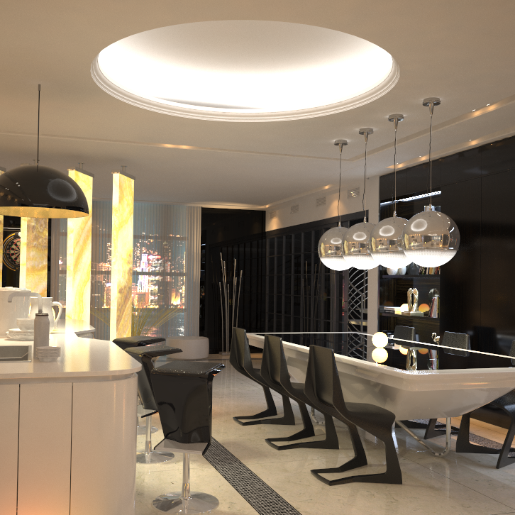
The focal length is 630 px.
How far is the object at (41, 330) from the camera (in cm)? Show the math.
Edges: (41, 312), (41, 346)
Physical size: about 16.8 cm
Size in pixels = 346 - 312 = 34 px
Distance from the camera = focal length * physical size / size in pixels = 630 * 16.8 / 34 = 311.3 cm
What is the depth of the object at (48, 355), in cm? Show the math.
Edges: (35, 353), (60, 354)
Physical size: about 11.4 cm
Size in pixels = sqrt((60 - 35)^2 + (354 - 353)^2) = 25 px
Distance from the camera = focal length * physical size / size in pixels = 630 * 11.4 / 25 = 287.3 cm
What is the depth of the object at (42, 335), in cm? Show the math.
Edges: (38, 313), (37, 358)
Physical size: about 21.8 cm
Size in pixels = sqrt((38 - 37)^2 + (358 - 313)^2) = 45 px
Distance from the camera = focal length * physical size / size in pixels = 630 * 21.8 / 45 = 305.2 cm
